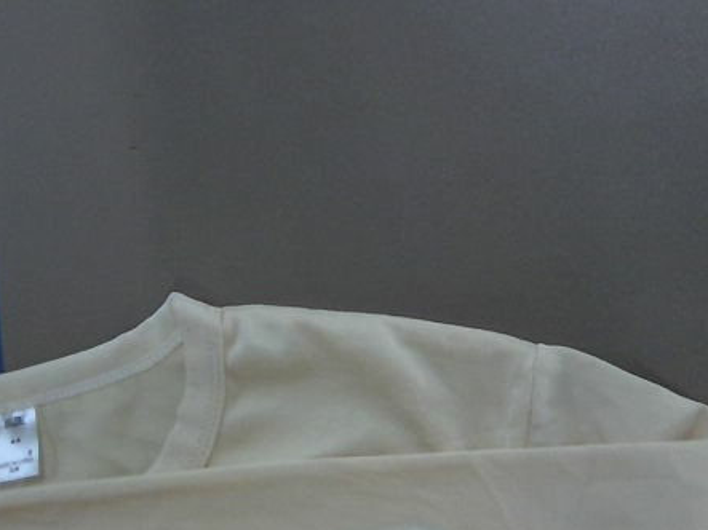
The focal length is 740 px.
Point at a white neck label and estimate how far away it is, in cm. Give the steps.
Pixel: (15, 428)
Opposite edges: (14, 411), (14, 479)
Size in the image = 479 - 411 = 68 px
Physical size ≈ 2.6 cm
Distance = focal length * physical size / size in the image = 740 * 2.6 / 68 = 28.3 cm
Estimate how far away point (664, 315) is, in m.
0.243
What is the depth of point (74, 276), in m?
0.295
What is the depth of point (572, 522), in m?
0.238
